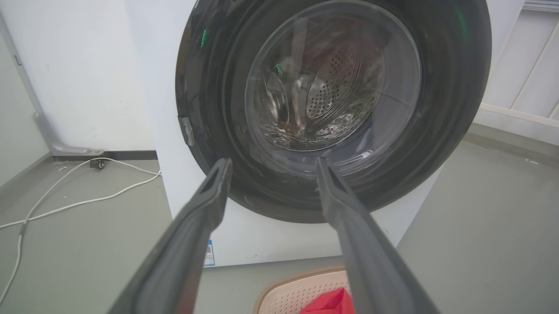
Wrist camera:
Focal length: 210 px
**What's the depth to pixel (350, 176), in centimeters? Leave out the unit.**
44.1

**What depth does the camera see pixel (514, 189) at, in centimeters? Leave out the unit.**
96.3

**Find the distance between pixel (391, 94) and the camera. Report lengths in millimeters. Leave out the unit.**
393

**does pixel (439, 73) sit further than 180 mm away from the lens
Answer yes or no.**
Yes

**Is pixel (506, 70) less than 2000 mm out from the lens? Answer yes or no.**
Yes

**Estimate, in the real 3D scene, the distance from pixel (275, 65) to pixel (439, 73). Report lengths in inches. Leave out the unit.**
10.3

